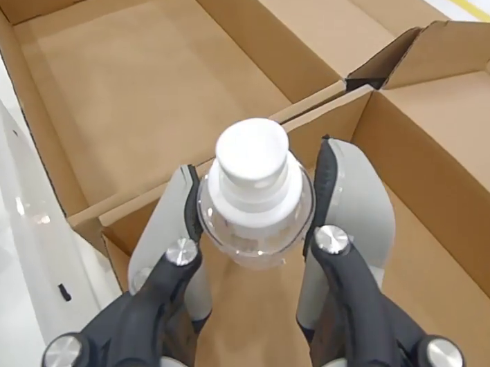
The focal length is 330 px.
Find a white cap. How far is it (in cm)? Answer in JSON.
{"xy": [253, 179], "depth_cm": 8.6}
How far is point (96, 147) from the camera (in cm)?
28.4
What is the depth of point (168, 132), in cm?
29.6
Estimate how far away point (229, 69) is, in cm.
33.9
